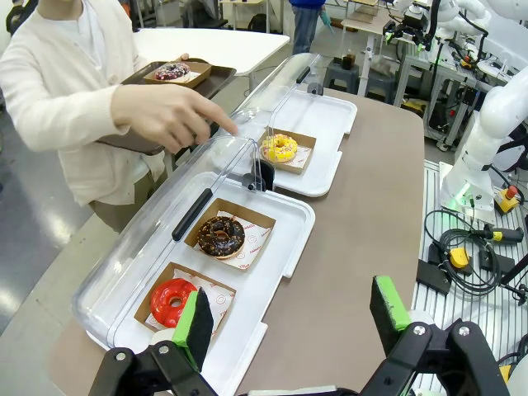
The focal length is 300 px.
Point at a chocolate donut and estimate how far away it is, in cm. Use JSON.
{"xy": [220, 235], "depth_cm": 58.1}
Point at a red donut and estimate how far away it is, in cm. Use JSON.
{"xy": [175, 289], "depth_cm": 49.4}
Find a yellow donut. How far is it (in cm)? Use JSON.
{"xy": [279, 148], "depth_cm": 75.3}
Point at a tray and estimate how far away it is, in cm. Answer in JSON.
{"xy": [220, 76], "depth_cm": 65.9}
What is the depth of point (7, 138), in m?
2.44
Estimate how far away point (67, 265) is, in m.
1.48
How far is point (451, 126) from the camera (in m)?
2.17
